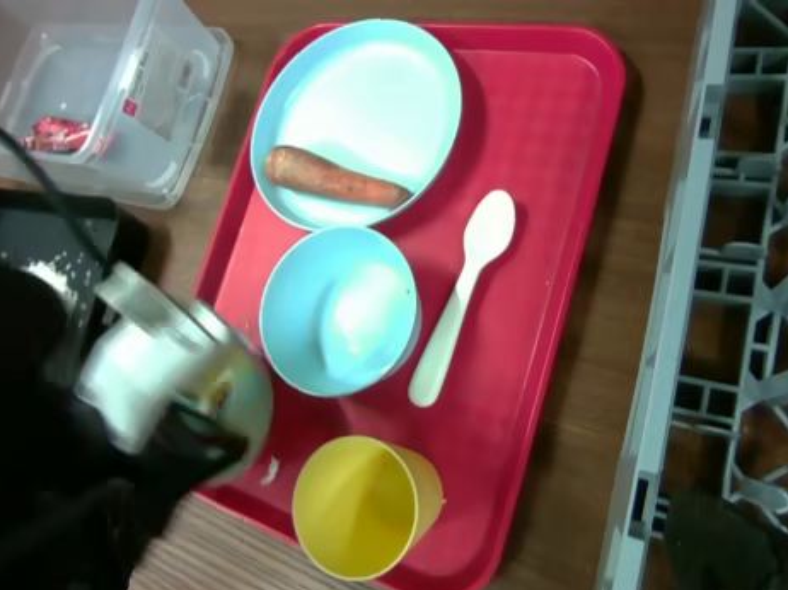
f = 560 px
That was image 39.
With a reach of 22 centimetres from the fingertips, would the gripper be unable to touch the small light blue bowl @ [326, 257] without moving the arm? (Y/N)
Y
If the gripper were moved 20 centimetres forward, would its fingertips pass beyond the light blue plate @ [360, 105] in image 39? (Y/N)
N
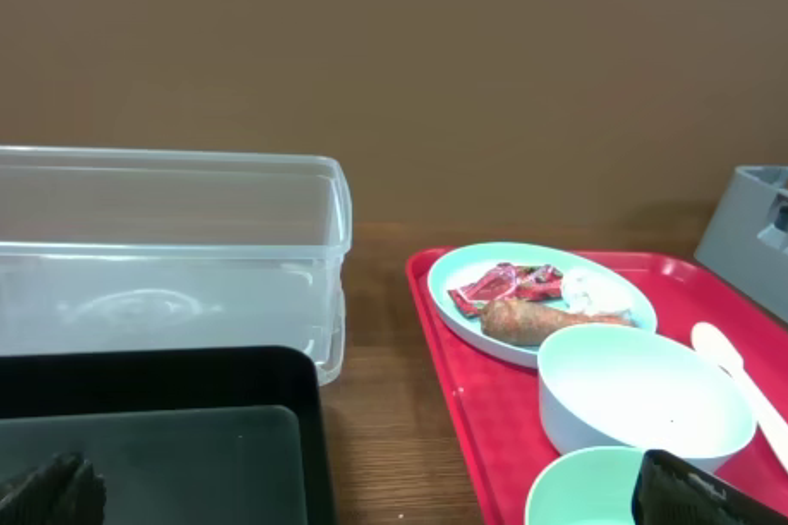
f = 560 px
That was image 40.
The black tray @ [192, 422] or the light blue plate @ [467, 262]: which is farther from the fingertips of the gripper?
The light blue plate
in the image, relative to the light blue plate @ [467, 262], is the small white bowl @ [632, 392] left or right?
Right
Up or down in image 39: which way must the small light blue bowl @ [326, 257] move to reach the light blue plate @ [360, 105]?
Up
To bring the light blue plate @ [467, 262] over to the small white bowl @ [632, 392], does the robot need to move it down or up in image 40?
Down
